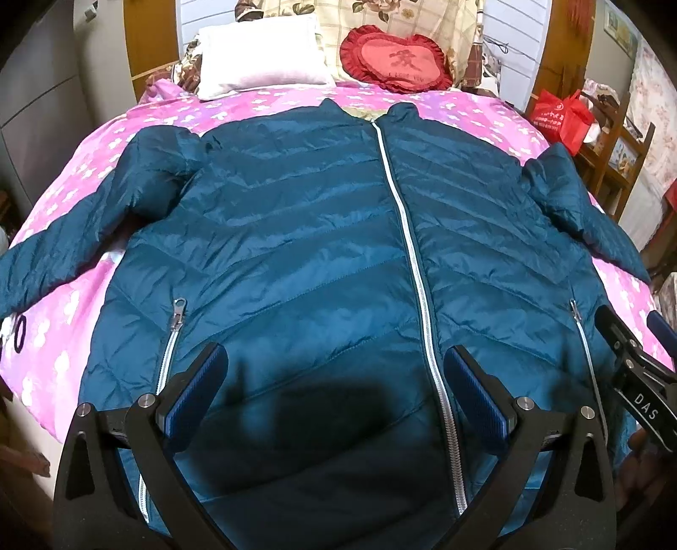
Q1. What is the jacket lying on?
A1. A bed with a pink patterned cover

Q2. What is the distance between the camera and the point at 284,118 in inches? No need to be exact. Tell me briefly.
A2. 13 inches, roughly.

Q3. Could you check if the point at 301,468 is closer to the camera than 2.8 inches? Write 1 for yes and 0 for no.
A3. 0

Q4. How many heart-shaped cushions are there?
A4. Just one

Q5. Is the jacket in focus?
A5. Yes, the jacket is clear enough to see its stitching and zips.

Q6. Less than 2.8 inches from the camera: is that where the point at 240,484 is? Write 1 for yes and 0 for no.
A6. 0

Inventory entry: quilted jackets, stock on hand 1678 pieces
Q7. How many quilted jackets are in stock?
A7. The inventory lists 1678 pieces in stock.

Q8. Which sits closer to the camera, the teal quilted puffer jacket at 295,236 or the red heart cushion at 397,59, in this frame? Tell me briefly.
A8. Looks like the teal quilted puffer jacket.

